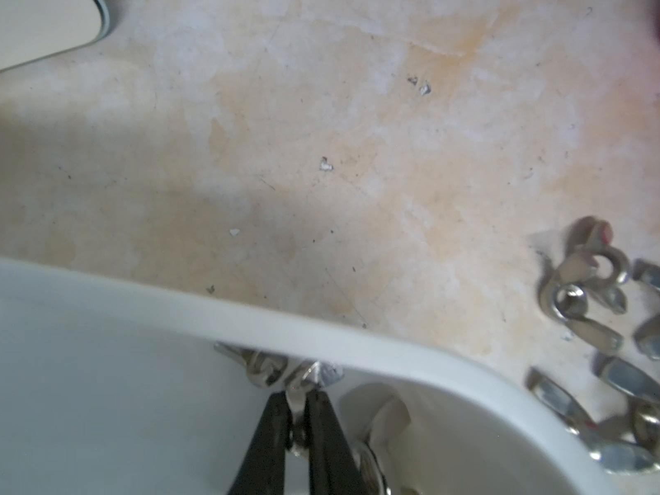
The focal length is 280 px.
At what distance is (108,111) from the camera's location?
0.11m

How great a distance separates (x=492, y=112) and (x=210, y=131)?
0.394 ft

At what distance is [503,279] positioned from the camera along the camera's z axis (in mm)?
118

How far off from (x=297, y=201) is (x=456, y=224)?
2.59 inches

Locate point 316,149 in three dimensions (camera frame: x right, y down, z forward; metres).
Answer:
(-0.006, -0.038, 0.115)

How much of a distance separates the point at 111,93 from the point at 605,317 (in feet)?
0.72

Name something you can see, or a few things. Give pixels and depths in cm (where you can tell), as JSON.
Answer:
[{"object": "wing nut", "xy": [311, 375], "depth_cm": 10.3}, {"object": "storage box", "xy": [347, 343]}]

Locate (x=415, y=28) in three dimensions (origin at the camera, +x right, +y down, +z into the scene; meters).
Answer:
(0.037, -0.090, 0.125)

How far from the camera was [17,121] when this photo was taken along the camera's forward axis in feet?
0.33

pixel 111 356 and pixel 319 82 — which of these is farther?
pixel 319 82

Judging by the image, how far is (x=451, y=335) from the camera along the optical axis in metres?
0.11

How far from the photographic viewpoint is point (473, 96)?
12.5 cm

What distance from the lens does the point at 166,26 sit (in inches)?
4.42

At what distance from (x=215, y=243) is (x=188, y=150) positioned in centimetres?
3.8

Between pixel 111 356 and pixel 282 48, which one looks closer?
pixel 111 356

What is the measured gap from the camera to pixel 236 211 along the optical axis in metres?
0.11

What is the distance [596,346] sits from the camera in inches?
4.34
